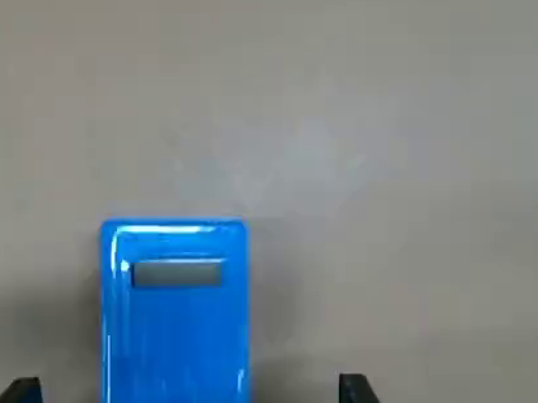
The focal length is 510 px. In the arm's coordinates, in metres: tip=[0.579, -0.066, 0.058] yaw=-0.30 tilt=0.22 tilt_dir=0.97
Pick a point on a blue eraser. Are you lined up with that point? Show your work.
Blue eraser: pixel (176, 371)
Going straight down, the gripper lands at: (194, 368)
Error right in the image ≈ -0.007 m
Error up in the image ≈ -0.001 m
Image right, in the arm's axes = (cos(yaw), sin(yaw)) = (cos(-0.30), sin(-0.30)) = (0.955, -0.296)
Image up, in the arm's axes = (-sin(yaw), cos(yaw)) = (0.296, 0.955)
Move = error right × image right + error up × image up = -0.007 × (0.955, -0.296) + (-0.001) × (0.296, 0.955) = (-0.007, 0.001) m
Goal = tip + move = (0.579, -0.066) + (-0.007, 0.001) = (0.572, -0.065) m
Distance to move = √((-0.007)² + 0.001²) = 0.007 m
Lined up (within 0.02 m)? 0.007 < 0.02, so yes
